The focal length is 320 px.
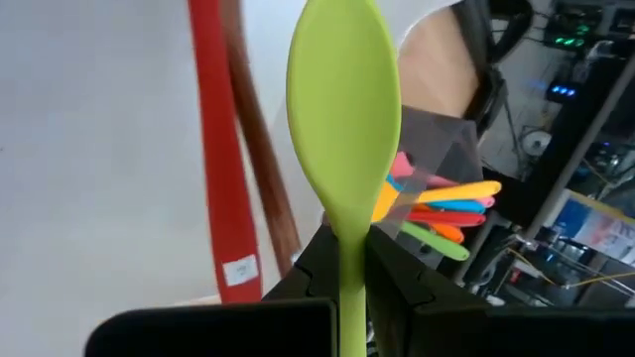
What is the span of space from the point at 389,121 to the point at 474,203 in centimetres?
26.6

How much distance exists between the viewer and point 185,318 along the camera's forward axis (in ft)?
0.12

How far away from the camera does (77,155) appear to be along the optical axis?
0.410 ft

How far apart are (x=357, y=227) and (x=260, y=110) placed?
0.192 ft

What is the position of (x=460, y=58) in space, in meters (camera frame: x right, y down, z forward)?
(0.155, -0.136, 0.351)

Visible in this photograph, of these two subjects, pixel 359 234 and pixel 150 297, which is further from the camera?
pixel 150 297

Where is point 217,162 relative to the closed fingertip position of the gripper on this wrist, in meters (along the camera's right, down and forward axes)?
(-0.046, -0.026, 0.005)

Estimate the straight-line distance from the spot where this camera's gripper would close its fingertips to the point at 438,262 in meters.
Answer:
0.32

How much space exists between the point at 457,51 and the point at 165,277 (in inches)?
13.47

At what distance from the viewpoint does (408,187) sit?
0.20 meters

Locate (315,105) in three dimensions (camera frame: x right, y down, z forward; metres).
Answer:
(-0.001, -0.021, 0.088)

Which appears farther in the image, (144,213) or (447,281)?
(144,213)

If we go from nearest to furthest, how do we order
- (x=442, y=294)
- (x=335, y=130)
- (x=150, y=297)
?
(x=442, y=294) → (x=335, y=130) → (x=150, y=297)

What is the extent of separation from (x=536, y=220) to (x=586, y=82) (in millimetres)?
311

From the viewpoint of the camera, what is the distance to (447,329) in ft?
0.14

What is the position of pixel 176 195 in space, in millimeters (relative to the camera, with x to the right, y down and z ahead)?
(-74, 7, 166)

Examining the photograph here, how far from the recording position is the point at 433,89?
1.110 ft

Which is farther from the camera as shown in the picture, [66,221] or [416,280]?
[66,221]

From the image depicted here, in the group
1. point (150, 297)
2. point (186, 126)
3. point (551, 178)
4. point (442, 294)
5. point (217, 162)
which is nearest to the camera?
point (442, 294)

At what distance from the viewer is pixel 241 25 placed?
0.11 metres

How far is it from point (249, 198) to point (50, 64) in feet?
0.26

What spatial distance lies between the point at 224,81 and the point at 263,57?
0.07 meters

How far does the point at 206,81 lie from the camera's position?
0.11 metres

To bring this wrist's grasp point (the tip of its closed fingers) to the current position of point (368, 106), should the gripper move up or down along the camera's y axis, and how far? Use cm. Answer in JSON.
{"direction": "up", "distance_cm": 4.1}

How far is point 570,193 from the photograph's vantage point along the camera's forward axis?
76.6 centimetres

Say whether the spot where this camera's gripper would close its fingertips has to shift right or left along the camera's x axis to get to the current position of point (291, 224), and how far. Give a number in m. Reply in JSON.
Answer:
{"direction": "left", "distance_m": 0.022}

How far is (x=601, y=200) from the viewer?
739mm
